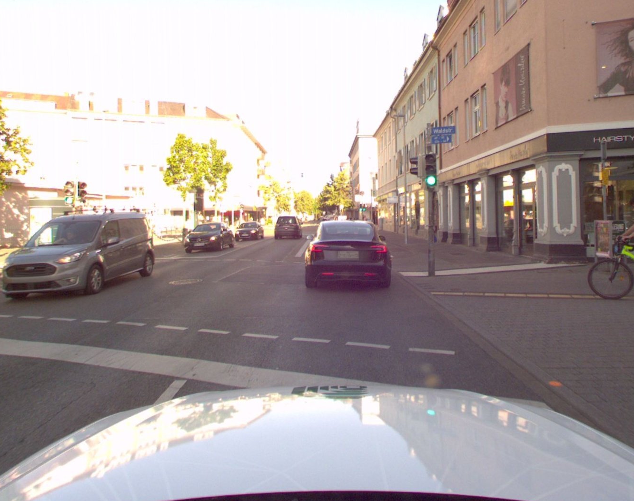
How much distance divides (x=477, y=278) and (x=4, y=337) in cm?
942

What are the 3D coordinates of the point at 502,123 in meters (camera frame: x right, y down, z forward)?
(6.74, -4.57, 16.32)

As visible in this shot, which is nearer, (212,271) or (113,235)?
(113,235)

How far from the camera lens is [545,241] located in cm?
1364

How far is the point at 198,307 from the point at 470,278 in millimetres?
6594

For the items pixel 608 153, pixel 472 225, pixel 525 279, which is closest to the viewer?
pixel 525 279

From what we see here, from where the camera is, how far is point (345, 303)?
27.2 feet

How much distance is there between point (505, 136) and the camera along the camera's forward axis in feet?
53.5

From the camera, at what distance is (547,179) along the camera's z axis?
526 inches

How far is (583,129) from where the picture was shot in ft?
41.9

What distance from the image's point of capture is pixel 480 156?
18.8 metres

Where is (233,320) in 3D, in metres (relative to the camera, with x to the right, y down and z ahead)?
(-1.29, 1.04, 7.29)

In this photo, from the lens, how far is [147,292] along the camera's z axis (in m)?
10.3

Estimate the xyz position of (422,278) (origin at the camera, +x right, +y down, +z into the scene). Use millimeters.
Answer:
(2626, 652, 11520)

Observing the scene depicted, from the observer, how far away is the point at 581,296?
8.26 m

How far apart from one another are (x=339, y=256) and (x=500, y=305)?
10.00 feet

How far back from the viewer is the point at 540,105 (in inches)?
534

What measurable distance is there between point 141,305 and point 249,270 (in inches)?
207

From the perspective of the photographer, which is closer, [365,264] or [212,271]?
[365,264]

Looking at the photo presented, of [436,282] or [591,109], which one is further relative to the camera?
[591,109]

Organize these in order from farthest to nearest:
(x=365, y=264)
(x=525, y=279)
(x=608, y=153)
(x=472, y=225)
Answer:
(x=472, y=225)
(x=608, y=153)
(x=525, y=279)
(x=365, y=264)

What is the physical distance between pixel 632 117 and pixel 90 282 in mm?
14373

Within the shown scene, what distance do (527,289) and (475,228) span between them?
12459mm
